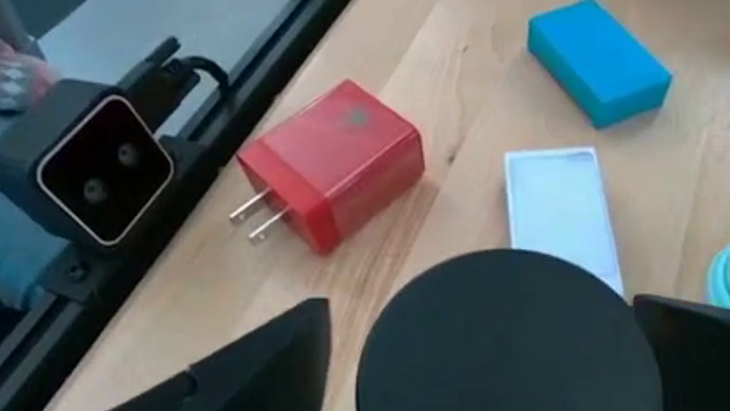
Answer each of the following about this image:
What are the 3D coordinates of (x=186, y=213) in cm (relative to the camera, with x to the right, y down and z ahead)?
(-7.4, 0.4, 25.1)

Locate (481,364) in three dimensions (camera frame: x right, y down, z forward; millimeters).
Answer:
(17, 23, 79)

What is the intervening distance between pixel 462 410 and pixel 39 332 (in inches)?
7.88

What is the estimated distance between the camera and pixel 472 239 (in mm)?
214

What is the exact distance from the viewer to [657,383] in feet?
0.238

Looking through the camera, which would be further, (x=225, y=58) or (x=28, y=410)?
(x=225, y=58)

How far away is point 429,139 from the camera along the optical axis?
0.248 m

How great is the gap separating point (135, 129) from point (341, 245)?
0.284 feet

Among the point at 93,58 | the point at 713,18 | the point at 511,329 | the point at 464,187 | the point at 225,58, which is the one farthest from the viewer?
the point at 93,58

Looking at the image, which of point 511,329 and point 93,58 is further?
point 93,58

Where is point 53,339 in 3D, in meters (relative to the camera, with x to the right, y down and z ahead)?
(-0.112, 0.049, 0.219)

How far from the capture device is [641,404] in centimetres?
7.1

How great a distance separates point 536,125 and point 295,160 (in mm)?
104

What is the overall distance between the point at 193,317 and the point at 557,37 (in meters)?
0.191

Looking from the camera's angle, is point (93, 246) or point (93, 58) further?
point (93, 58)

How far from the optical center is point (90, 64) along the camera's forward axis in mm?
1748

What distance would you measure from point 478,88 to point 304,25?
0.102 meters

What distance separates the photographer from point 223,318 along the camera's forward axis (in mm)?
214

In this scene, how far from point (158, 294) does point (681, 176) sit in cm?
20.9

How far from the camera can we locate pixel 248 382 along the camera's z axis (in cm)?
7.3

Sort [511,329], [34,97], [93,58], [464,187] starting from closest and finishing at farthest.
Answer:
[511,329] → [464,187] → [34,97] → [93,58]

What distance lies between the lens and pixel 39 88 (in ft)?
2.205

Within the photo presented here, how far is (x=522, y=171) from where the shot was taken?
208mm
